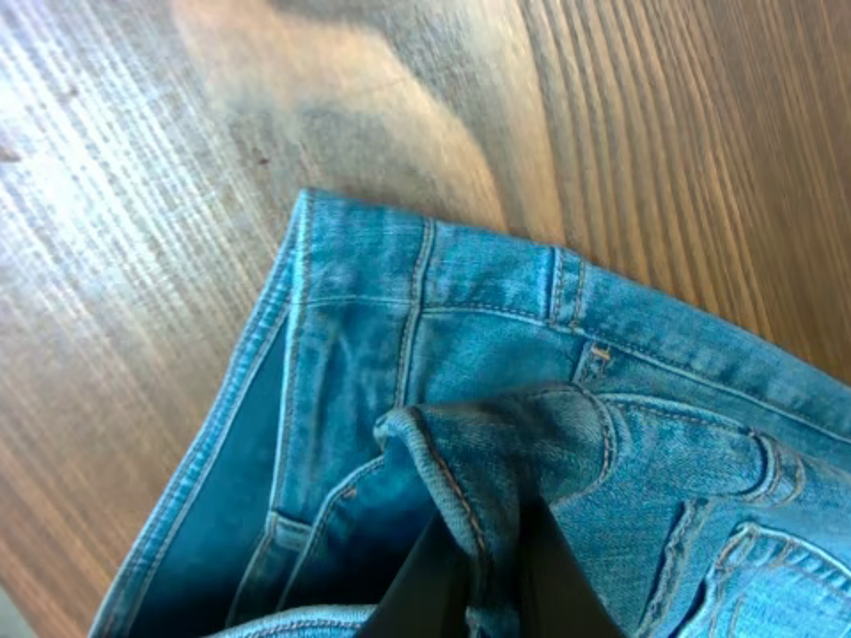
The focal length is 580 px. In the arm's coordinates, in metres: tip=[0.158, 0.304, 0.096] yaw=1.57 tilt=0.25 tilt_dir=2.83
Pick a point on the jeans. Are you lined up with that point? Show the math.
Jeans: at (468, 378)
Spot straight below the gripper: (474, 360)
Gap right in the image ≈ -0.002 m
Gap up in the image ≈ -0.006 m
Image right, in the arm's axes = (cos(yaw), sin(yaw)) = (cos(1.57), sin(1.57)) = (0.001, 1.000)
Image up, in the arm's axes = (-sin(yaw), cos(yaw)) = (-1.000, 0.001)
Move = gap right × image right + gap up × image up = -0.002 × (0.001, 1.000) + (-0.006) × (-1.000, 0.001) = (0.006, -0.002) m
Target = tip + move = (0.158, 0.304) + (0.006, -0.002) = (0.164, 0.302) m
Length of the move = √(0.006² + (-0.002)²) = 0.006 m
Lined up (within 0.02 m)? 0.006 < 0.02, so yes
